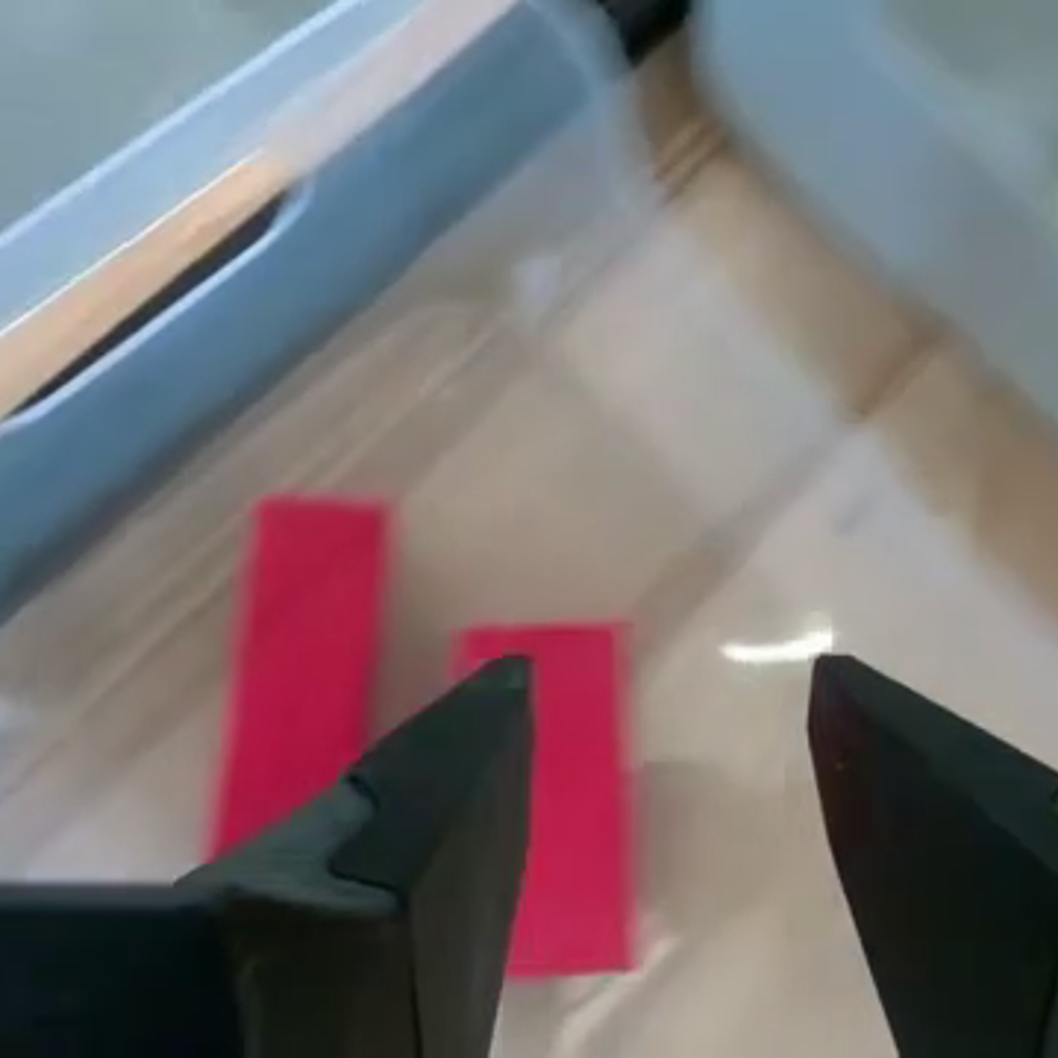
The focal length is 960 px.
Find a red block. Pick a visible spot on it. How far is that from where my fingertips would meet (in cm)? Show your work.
Where the fingertips would meet: at (691, 704), depth ≈ 11.0 cm
Red block: at (580, 886), depth ≈ 16.8 cm
Forward = object depth - fingertip depth = 16.8 - 11.0 = 5.8 cm
Right of the fingertips ≈ -1.4 cm
Down from the fingertips ≈ 4.2 cm
Distance = √(forward² + right² + down²) = √(5.8² + (-1.4)² + 4.2²) = 7.3 cm
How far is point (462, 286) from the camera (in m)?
0.206
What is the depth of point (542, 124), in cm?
16.4
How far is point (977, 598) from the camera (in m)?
0.208
